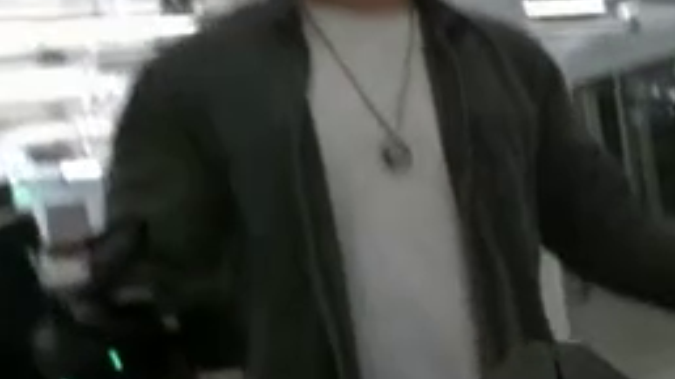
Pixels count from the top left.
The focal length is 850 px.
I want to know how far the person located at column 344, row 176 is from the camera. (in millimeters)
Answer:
758 mm
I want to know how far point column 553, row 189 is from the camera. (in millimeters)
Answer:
843 mm
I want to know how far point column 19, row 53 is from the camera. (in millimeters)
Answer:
4850 mm
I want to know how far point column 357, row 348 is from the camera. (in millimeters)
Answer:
733 mm
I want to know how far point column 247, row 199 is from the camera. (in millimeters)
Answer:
742 mm
